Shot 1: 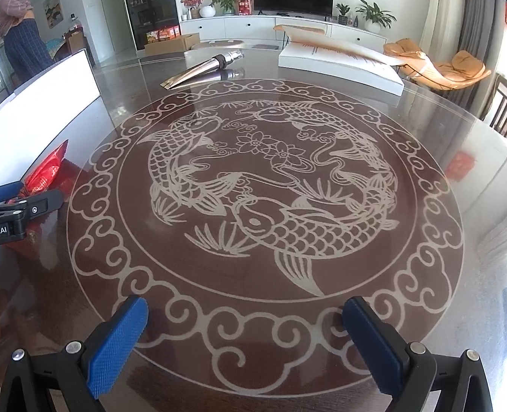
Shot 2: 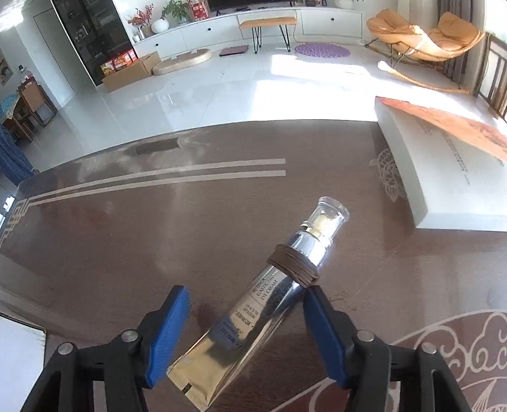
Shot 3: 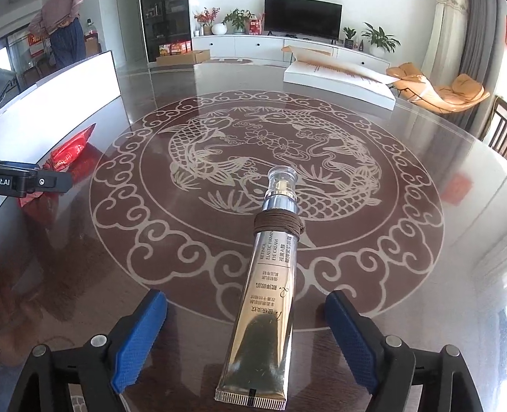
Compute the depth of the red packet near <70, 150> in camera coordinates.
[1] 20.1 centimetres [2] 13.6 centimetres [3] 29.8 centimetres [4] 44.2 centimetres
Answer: [1] 20.1 centimetres
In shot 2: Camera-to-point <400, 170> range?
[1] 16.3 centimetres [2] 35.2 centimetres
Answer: [1] 16.3 centimetres
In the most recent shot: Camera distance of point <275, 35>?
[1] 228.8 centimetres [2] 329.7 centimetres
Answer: [1] 228.8 centimetres
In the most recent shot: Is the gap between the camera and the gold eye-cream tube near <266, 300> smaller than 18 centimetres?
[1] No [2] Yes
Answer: [2] Yes
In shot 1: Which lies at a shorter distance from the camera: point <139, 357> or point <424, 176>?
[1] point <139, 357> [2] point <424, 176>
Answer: [1] point <139, 357>
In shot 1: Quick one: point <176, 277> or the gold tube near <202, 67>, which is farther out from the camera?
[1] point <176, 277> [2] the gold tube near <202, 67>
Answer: [2] the gold tube near <202, 67>
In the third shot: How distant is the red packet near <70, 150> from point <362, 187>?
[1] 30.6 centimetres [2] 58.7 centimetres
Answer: [1] 30.6 centimetres
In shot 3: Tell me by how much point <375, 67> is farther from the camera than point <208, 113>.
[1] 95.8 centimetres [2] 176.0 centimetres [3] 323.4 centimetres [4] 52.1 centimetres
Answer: [2] 176.0 centimetres
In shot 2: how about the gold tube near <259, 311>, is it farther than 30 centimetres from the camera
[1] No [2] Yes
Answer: [1] No
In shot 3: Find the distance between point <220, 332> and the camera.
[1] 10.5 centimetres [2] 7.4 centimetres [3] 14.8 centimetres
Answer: [1] 10.5 centimetres
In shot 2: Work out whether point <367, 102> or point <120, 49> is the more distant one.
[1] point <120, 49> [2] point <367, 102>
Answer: [1] point <120, 49>
